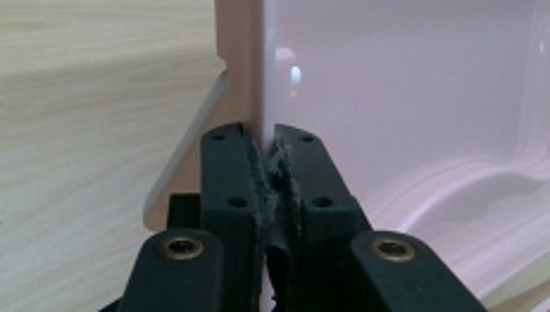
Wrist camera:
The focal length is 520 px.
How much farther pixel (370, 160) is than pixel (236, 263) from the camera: 0.120 m.
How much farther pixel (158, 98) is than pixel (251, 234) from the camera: 0.255 m.
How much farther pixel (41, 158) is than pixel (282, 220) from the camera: 0.179 m.
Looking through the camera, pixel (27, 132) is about 0.276 m away.
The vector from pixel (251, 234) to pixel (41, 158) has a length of 0.227 m.
